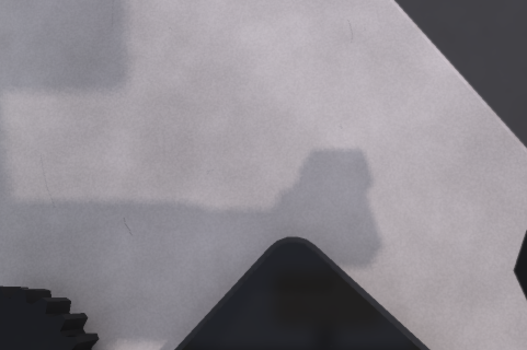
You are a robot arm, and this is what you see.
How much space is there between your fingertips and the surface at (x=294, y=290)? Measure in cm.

~7.3 centimeters

